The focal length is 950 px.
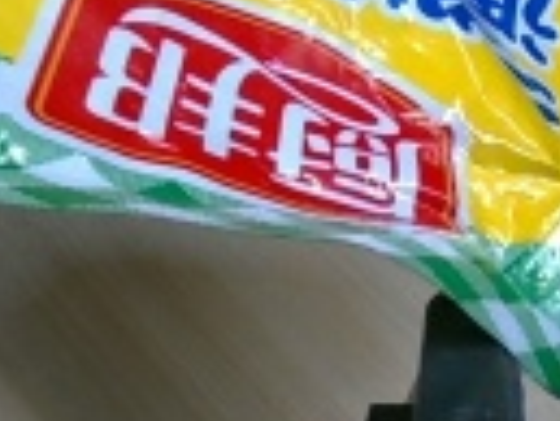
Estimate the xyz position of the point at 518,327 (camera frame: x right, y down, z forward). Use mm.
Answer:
(24, 12, 91)

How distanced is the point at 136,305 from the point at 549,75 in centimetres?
15.7

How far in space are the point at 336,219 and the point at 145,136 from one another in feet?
0.073

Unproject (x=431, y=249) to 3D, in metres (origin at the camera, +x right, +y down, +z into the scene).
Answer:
(0.016, 0.004, 0.100)

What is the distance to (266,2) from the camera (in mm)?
114

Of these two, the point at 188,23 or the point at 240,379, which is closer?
the point at 188,23

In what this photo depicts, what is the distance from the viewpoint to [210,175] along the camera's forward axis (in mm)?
106

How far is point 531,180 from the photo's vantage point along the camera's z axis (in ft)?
0.331

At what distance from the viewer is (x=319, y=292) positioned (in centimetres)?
26.6

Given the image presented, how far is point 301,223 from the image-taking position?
11.0 cm

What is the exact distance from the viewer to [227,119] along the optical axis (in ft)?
0.356

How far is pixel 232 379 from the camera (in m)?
0.242

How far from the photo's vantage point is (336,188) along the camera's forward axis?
0.360 feet

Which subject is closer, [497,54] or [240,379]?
[497,54]

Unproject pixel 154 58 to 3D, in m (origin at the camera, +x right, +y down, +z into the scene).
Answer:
(-0.013, -0.016, 0.108)

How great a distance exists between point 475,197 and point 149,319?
0.151 m

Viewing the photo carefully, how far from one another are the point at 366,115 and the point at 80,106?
0.104 ft

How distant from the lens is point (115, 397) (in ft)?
0.766

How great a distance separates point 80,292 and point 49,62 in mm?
156

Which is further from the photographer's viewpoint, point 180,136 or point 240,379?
point 240,379

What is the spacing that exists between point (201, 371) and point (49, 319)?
0.039 meters
